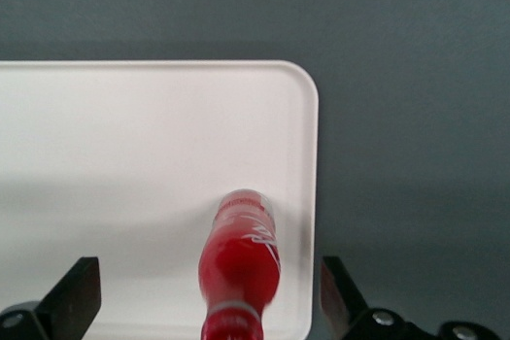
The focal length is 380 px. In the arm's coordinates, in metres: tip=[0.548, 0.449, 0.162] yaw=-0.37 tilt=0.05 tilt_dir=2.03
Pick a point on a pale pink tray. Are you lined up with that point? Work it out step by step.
Pale pink tray: at (61, 154)
Where the gripper would land: (228, 174)
Offset right in the picture ≈ -0.153 m
Offset up in the picture ≈ 0.021 m
Picture right, in the arm's axes = (cos(yaw), sin(yaw)) = (cos(-0.37), sin(-0.37)) = (0.932, -0.362)
Picture up, in the arm's axes = (-sin(yaw), cos(yaw)) = (0.362, 0.932)
Move = offset right × picture right + offset up × picture up = -0.153 × (0.932, -0.362) + 0.021 × (0.362, 0.932) = (-0.135, 0.075) m
New position = tip + move = (0.548, 0.449) + (-0.135, 0.075) = (0.413, 0.524) m
Length of the move = √((-0.135)² + 0.075²) = 0.154 m
Lined up (within 0.02 m)? 0.154 ≥ 0.02, so no
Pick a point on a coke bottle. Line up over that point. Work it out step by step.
Coke bottle: at (241, 255)
Where the gripper would land: (228, 174)
Offset right in the picture ≈ 0.014 m
Offset up in the picture ≈ -0.019 m
Picture right, in the arm's axes = (cos(yaw), sin(yaw)) = (cos(-0.37), sin(-0.37)) = (0.932, -0.362)
Picture up, in the arm's axes = (-sin(yaw), cos(yaw)) = (0.362, 0.932)
Move = offset right × picture right + offset up × picture up = 0.014 × (0.932, -0.362) + (-0.019) × (0.362, 0.932) = (0.006, -0.023) m
New position = tip + move = (0.548, 0.449) + (0.006, -0.023) = (0.554, 0.426) m
Length of the move = √(0.006² + (-0.023)²) = 0.024 m
Lined up to begin with (within 0.02 m)? 0.024 ≥ 0.02, so no
